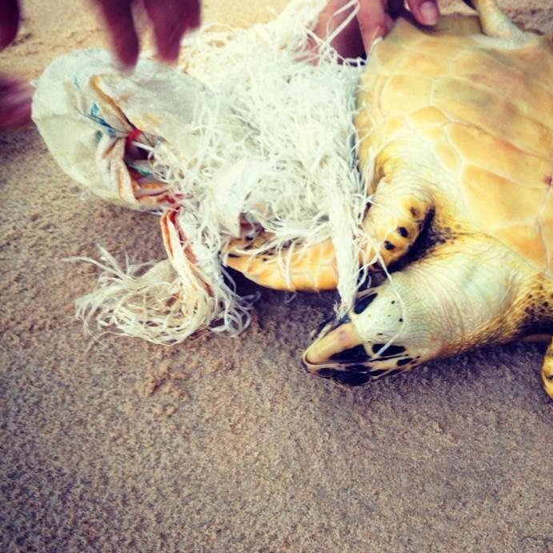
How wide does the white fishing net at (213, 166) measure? ~33.7 cm
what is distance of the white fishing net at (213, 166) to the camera ~71.7 cm
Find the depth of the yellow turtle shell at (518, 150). ~71.8 cm
